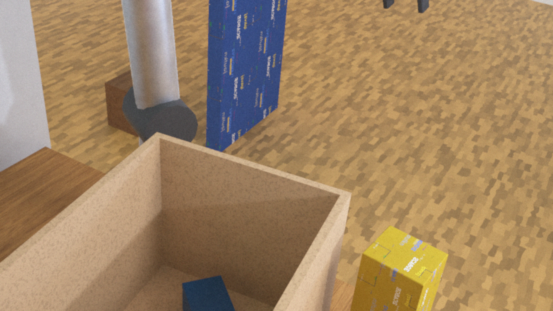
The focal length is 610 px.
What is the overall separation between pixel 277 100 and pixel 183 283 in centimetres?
206.7

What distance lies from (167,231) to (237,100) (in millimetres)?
1660

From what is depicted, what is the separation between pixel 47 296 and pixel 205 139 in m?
1.95

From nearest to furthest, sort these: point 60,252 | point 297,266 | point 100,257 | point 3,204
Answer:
1. point 60,252
2. point 100,257
3. point 297,266
4. point 3,204

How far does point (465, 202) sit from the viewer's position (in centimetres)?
235.7

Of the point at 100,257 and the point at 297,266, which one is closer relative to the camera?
the point at 100,257

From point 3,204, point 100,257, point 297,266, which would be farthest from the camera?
point 3,204

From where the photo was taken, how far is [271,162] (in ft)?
8.13

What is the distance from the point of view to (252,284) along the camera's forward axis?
83.5 cm

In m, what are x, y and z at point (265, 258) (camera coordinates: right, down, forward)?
(-0.014, 0.134, 0.800)

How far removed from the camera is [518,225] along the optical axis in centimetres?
226.6

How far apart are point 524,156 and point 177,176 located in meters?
2.24

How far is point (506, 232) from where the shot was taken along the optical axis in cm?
222.4

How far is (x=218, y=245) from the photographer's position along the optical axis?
32.44 inches

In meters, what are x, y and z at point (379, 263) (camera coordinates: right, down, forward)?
(0.111, 0.116, 0.660)

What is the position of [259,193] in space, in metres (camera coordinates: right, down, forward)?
(-0.021, 0.046, 0.749)

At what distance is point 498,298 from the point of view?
1948 millimetres

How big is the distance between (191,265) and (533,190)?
1969mm

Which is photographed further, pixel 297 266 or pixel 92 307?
pixel 297 266

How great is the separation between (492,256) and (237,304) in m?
1.51

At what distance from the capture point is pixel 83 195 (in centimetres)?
66.4

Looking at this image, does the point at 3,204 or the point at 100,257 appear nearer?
the point at 100,257

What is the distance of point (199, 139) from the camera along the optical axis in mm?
2579
